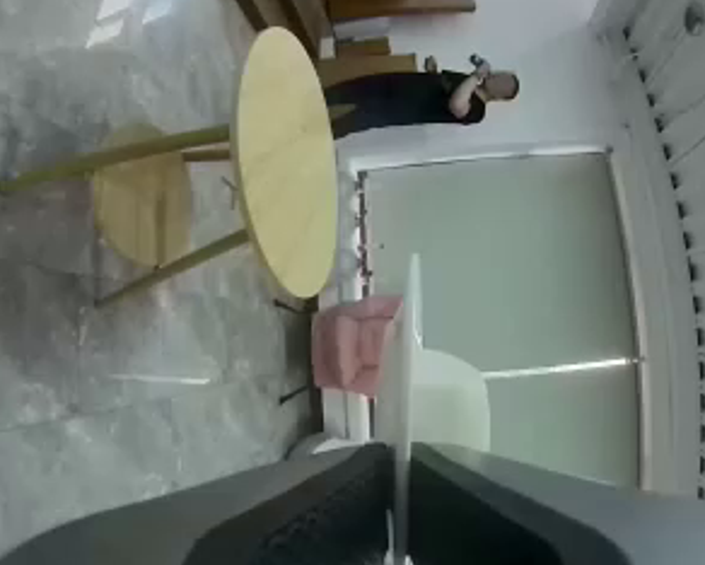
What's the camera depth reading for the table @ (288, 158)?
0.69 metres.
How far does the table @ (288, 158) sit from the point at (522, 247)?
2.26 metres.
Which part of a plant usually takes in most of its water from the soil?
The roots
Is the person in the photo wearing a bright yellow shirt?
No, the shirt is black.
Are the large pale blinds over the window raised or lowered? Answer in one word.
Lowered
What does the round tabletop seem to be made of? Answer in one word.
Wood
